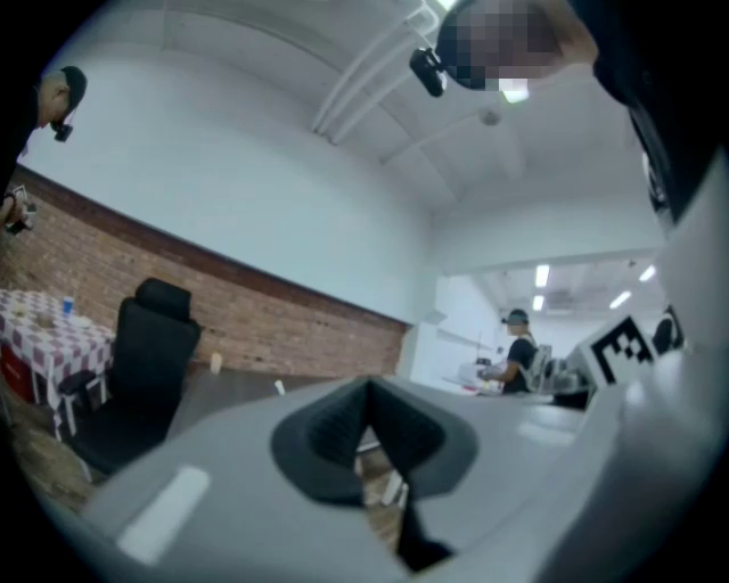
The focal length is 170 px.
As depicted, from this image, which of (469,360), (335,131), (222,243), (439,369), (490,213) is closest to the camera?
(222,243)

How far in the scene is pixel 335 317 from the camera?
1387 mm

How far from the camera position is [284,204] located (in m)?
1.017

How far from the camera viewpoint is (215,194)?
28.88 inches

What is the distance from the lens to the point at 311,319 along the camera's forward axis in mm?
1248

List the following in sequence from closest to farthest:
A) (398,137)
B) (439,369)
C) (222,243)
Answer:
(222,243) < (398,137) < (439,369)

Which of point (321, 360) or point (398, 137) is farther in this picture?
point (398, 137)

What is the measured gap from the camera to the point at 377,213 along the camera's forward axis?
5.239ft

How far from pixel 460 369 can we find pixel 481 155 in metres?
3.009

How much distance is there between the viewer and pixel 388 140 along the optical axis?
4.892ft

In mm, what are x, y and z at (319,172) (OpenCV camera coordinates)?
(-369, -950, 1195)

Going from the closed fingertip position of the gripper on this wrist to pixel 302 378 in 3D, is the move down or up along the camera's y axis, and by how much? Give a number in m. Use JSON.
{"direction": "down", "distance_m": 0.570}

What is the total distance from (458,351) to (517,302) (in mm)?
4166

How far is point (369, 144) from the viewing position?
1572mm

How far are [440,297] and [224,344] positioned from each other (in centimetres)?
201.9

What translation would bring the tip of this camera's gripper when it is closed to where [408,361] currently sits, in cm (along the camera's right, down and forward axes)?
(46.7, 73.6, 170.0)

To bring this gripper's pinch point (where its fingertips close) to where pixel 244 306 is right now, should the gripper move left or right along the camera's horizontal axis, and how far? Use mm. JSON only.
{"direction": "left", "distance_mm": 771}

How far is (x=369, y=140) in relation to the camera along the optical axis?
152.6 centimetres

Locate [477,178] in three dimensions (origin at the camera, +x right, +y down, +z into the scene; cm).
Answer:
(147.5, -148.8, 178.9)

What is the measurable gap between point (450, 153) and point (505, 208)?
90.9 centimetres

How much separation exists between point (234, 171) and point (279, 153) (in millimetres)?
373

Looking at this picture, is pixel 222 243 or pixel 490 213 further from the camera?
pixel 490 213

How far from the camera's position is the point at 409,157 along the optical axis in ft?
5.254

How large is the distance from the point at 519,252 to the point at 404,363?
1.685m

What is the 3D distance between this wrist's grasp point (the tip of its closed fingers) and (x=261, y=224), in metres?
1.135

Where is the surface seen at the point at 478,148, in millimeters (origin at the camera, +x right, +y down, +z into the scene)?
(1270, -1602, 1390)

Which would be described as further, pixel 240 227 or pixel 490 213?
pixel 490 213
